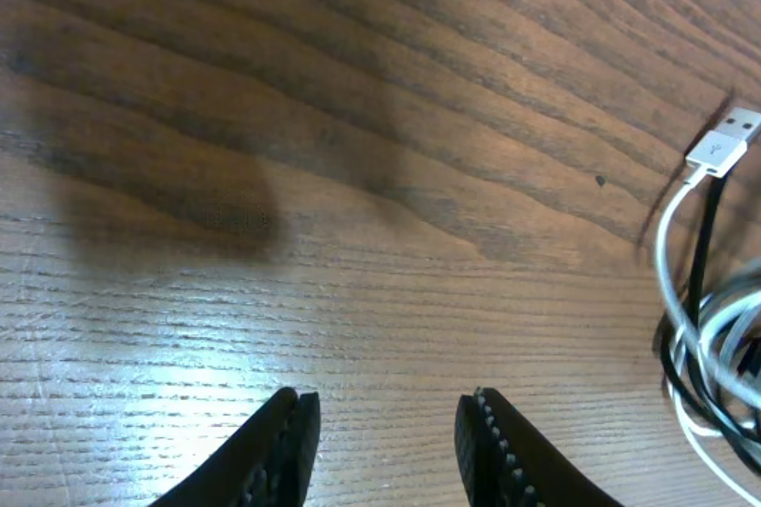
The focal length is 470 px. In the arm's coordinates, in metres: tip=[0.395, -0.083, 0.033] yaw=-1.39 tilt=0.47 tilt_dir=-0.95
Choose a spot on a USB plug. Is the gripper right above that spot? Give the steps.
USB plug: pixel (723, 144)
Going straight down, the gripper lands at: (323, 333)
Gap right in the image ≈ 0.154 m
Gap up in the image ≈ 0.052 m
Image right, in the arm's axes = (cos(yaw), sin(yaw)) = (cos(-1.39), sin(-1.39)) = (0.180, -0.984)
Image up, in the arm's axes = (-sin(yaw), cos(yaw)) = (0.984, 0.180)
Move = gap right × image right + gap up × image up = 0.154 × (0.180, -0.984) + 0.052 × (0.984, 0.180) = (0.079, -0.142) m
Target = tip + move = (0.395, -0.083) + (0.079, -0.142) = (0.474, -0.225) m
Length of the move = √(0.079² + (-0.142)²) = 0.162 m
Lined up (within 0.02 m)? 0.162 ≥ 0.02, so no
